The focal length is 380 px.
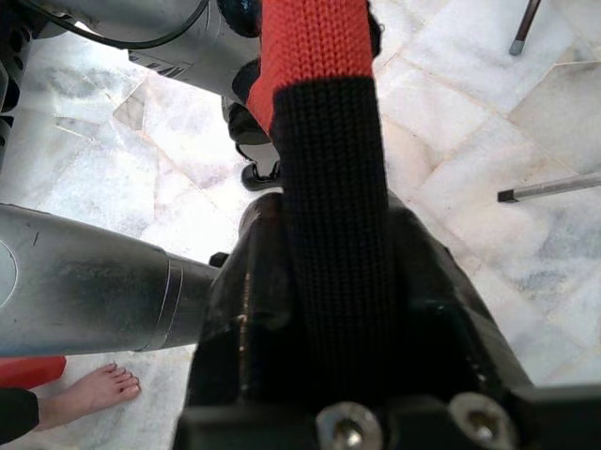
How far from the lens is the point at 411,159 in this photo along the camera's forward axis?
2.830 ft

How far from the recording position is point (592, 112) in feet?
2.699

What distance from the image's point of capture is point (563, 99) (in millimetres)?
838

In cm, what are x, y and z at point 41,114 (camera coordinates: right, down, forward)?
(-65.9, -26.9, 96.8)

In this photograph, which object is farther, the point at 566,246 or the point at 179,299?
the point at 566,246

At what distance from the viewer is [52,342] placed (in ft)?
0.810

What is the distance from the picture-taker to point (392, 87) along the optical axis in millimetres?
908

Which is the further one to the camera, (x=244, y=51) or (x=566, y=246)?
(x=566, y=246)

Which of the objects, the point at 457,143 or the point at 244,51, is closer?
the point at 244,51

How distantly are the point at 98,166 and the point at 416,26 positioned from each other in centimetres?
85.0

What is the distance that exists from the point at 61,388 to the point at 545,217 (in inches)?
43.82

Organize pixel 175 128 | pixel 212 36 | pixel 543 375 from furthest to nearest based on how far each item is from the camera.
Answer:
pixel 175 128 > pixel 543 375 > pixel 212 36

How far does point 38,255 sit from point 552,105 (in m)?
0.982

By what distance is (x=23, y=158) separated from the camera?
945mm

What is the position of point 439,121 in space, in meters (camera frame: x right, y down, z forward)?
(0.321, -0.227, 0.871)

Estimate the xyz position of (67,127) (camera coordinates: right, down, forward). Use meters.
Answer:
(-0.583, -0.233, 0.948)

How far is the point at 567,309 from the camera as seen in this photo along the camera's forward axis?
0.749m

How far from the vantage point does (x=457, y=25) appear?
921mm

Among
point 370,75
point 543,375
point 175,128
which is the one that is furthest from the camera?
point 175,128

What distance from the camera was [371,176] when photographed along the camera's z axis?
0.191 feet

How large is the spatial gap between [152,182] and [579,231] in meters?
0.929

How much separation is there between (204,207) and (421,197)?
48.4 centimetres

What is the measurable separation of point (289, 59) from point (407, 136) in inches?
34.20
